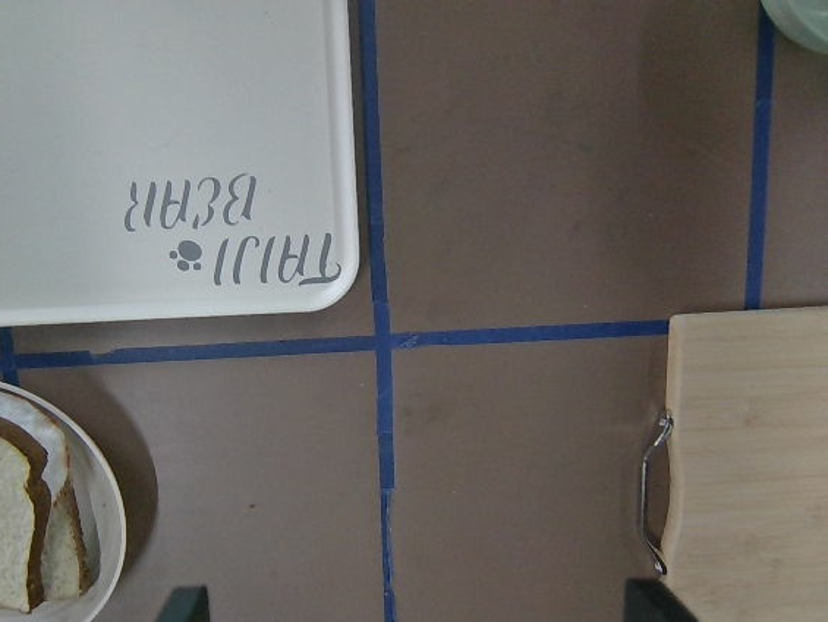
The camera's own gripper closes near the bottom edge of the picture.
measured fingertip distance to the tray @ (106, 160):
351 millimeters
